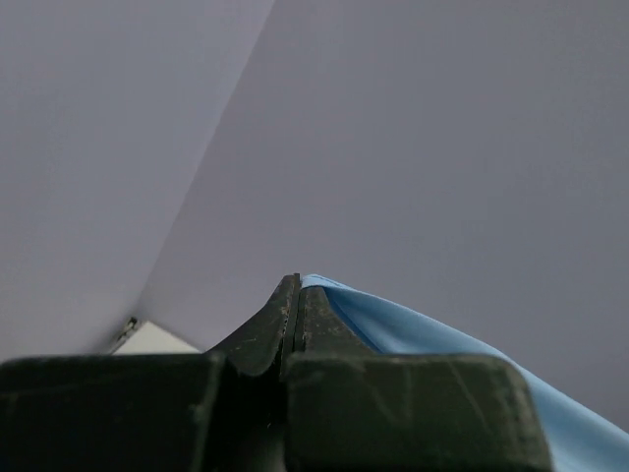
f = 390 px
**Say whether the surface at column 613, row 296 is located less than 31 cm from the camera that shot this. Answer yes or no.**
no

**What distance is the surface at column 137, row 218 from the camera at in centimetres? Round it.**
64 cm

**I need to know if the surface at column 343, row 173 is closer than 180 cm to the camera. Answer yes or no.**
yes

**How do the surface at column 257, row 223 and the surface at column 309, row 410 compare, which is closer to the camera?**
the surface at column 309, row 410

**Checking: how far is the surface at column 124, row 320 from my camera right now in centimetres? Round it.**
86 cm

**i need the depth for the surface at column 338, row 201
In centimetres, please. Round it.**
76 cm

